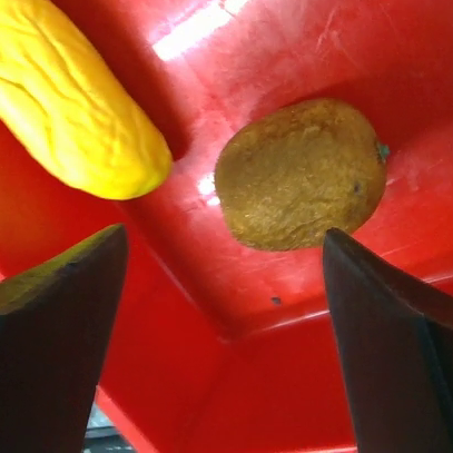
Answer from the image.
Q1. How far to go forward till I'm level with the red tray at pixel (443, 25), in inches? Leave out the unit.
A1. 2.4

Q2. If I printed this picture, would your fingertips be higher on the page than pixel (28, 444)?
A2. yes

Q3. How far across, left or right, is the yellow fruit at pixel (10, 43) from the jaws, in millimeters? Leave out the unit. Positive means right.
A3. -84

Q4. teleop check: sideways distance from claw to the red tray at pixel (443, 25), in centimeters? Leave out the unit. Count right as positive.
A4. +7.8

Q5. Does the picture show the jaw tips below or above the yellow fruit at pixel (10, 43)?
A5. below

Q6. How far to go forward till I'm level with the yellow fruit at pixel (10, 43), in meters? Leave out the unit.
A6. 0.068

